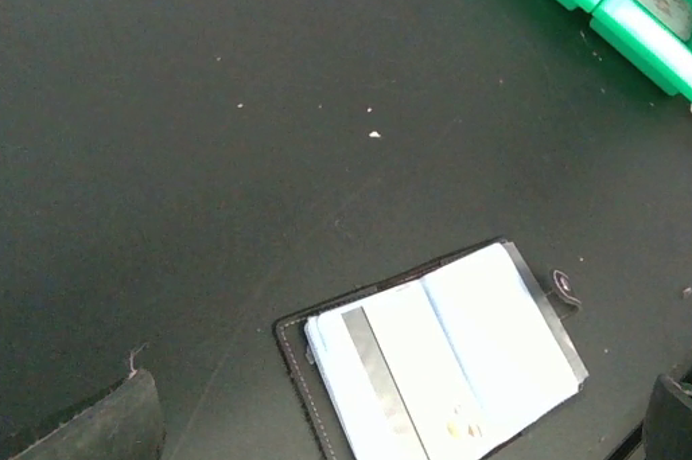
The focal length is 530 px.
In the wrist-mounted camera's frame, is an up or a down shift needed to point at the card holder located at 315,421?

Needs to go down.

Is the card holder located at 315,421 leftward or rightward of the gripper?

That's left.

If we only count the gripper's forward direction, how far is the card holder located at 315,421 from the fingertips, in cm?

Estimated 10.6 cm.

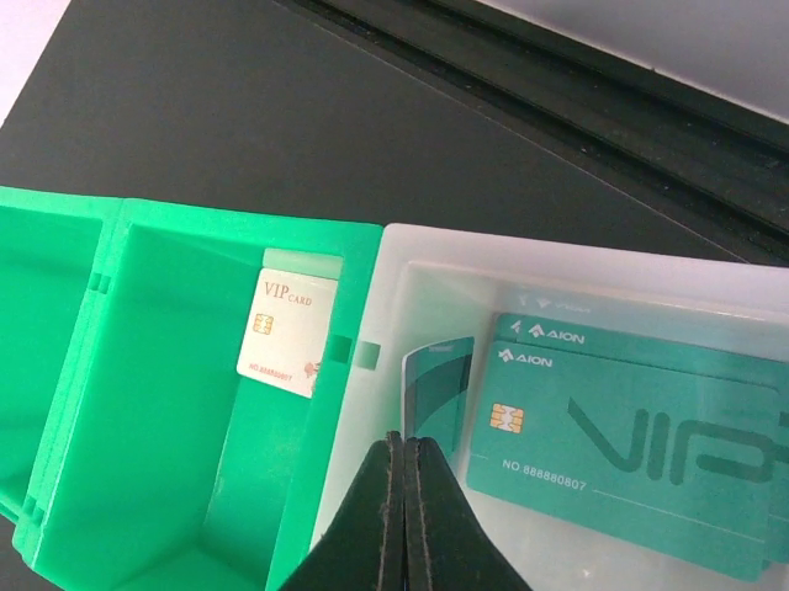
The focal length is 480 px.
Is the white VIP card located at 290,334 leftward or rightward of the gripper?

That's left.

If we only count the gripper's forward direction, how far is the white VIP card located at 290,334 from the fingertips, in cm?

Estimated 12.4 cm.

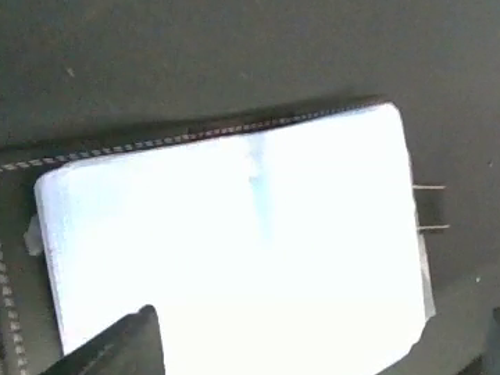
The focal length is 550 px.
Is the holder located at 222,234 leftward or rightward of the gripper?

That's left.

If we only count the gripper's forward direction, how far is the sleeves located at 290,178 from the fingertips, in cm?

Estimated 8.7 cm.

